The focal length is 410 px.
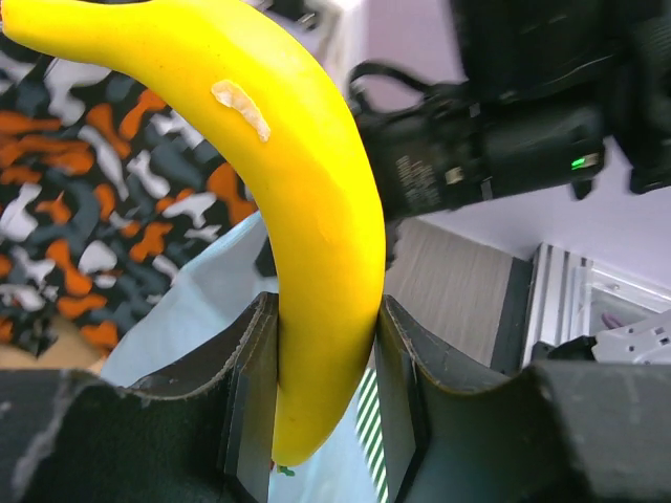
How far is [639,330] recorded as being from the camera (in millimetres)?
393

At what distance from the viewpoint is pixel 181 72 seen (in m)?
0.090

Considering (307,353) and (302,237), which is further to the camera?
(307,353)

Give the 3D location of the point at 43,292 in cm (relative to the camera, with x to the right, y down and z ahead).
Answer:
(-30.0, 4.0, 41.7)

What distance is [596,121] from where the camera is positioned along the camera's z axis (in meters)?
0.173

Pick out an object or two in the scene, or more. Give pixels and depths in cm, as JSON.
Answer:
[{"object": "yellow banana", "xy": [315, 200], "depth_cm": 10.2}]

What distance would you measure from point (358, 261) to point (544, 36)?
0.110 meters

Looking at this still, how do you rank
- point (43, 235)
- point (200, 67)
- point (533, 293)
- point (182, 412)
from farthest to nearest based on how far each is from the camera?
point (533, 293)
point (43, 235)
point (200, 67)
point (182, 412)

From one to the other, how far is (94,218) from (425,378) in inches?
14.97

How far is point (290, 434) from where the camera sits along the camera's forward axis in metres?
0.149

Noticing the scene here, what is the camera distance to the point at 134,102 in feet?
0.950

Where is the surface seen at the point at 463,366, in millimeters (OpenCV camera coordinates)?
(26, 23, 82)

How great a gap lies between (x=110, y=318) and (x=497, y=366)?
49.5 cm

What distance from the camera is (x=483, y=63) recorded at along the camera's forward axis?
0.521ft

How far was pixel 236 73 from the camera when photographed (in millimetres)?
89

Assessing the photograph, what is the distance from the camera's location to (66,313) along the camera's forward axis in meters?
0.425

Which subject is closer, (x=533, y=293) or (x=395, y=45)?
(x=395, y=45)

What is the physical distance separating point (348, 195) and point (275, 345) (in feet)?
0.169
